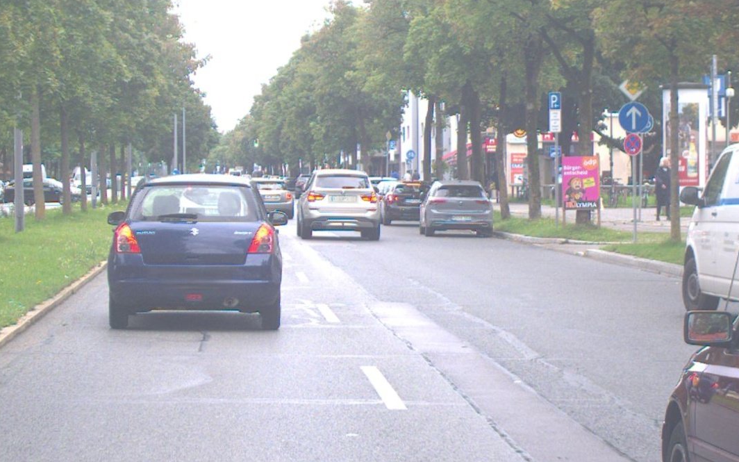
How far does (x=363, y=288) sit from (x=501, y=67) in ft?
133

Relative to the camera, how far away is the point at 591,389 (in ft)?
56.9

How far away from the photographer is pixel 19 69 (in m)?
35.6

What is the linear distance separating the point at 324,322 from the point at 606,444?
35.0 ft

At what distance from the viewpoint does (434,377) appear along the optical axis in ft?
59.1

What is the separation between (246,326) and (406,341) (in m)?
2.53

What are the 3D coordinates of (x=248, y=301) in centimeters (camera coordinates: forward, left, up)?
(2186, 111, -64)

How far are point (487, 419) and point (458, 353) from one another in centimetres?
550

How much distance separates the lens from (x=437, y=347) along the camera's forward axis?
2098 cm

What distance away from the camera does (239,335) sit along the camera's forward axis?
2213cm

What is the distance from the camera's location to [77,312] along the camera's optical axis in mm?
25674

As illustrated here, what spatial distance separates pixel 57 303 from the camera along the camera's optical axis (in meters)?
25.1

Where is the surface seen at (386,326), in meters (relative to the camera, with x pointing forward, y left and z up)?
(24.08, -0.17, -0.96)

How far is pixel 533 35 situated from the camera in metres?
62.7

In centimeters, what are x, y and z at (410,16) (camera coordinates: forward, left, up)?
(7498, -129, 672)

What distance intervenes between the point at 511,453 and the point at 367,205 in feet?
138

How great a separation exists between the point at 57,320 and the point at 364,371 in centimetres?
615

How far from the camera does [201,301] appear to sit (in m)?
21.8
